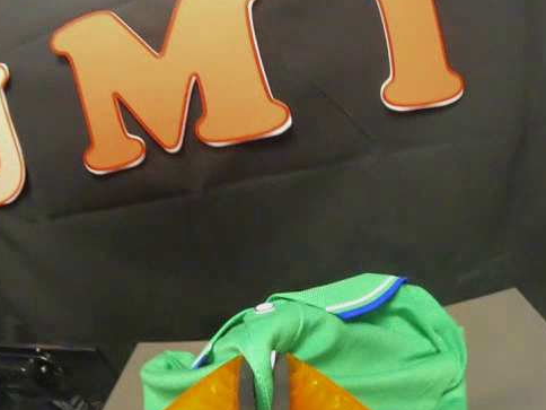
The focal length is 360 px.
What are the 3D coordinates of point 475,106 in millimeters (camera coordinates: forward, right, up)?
(584, 382, 210)

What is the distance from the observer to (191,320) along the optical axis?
73.8cm

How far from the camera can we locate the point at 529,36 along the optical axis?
0.520 m

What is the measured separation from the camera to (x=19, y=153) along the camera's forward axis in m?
0.606

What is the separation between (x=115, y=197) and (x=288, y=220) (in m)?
0.330

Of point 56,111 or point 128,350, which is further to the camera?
point 128,350

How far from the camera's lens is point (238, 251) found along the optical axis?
2.244 ft

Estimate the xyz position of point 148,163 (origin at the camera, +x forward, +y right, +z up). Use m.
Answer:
(0.621, -0.223, 0.086)

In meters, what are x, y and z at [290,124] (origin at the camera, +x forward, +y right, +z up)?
(0.600, 0.030, 0.155)

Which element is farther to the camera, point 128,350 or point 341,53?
point 128,350

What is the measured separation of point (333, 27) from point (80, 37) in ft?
1.487

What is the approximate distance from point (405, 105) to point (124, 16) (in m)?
0.531

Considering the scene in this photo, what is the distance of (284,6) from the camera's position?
523 mm

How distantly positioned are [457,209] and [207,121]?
0.512 metres

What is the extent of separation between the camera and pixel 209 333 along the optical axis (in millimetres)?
749

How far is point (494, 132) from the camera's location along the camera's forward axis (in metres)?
0.601

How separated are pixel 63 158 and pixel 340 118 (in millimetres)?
523

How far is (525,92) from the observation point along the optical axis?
566mm

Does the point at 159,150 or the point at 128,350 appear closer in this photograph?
the point at 159,150

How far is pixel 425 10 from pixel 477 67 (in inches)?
6.08

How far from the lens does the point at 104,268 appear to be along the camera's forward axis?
699 millimetres
